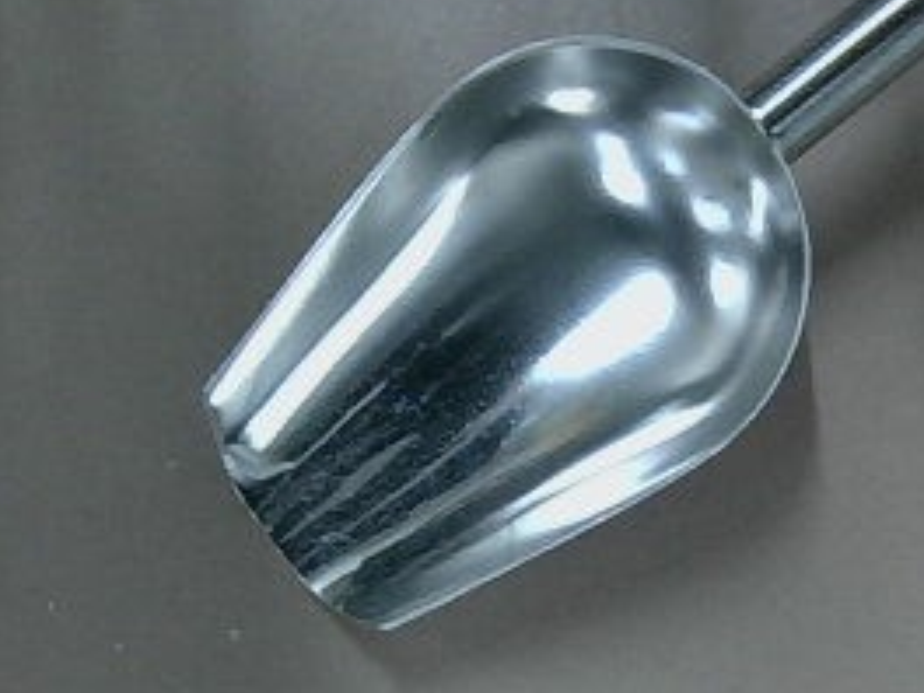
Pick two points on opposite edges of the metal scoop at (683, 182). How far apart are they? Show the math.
Physical size ≈ 7.9 cm
Opposite edges: (544, 43), (806, 306)
Apparent size = √((806 − 544)² + (306 − 43)²) = 371 px
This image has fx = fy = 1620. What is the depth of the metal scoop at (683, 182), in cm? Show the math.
Depth = focal length × physical size / apparent size = 1620 × 7.9 / 371 = 34.5 cm
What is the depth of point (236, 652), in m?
0.38
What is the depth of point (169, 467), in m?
0.38
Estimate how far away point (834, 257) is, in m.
0.38
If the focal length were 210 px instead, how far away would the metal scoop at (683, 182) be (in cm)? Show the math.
Depth = focal length × physical size / apparent size = 210 × 7.9 / 371 = 4.5 cm
